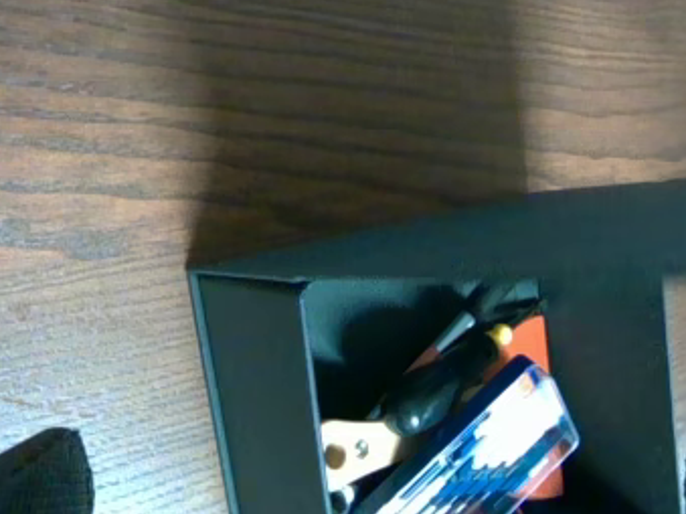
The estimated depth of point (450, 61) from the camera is 0.33 metres.
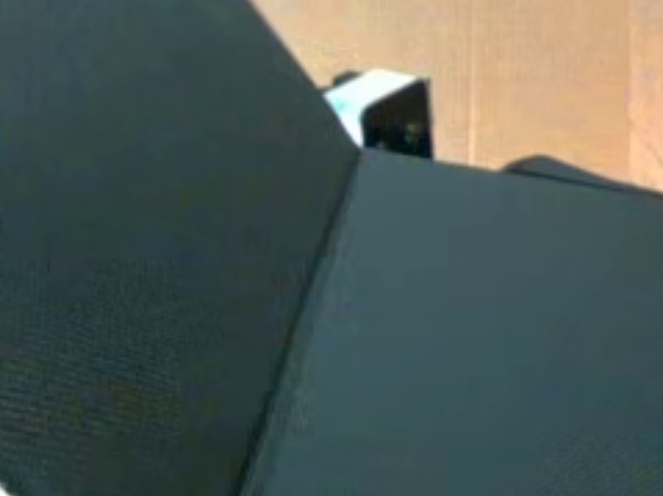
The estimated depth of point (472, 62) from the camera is 0.98 metres.
